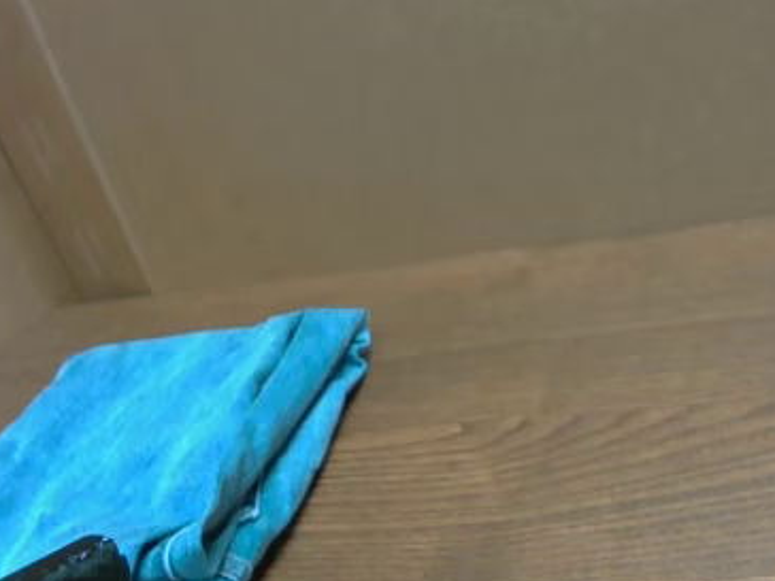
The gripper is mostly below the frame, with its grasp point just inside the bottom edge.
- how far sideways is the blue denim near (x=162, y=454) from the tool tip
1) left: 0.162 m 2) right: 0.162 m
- 1)
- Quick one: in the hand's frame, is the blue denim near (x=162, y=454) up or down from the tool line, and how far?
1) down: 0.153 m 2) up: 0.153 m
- 1)
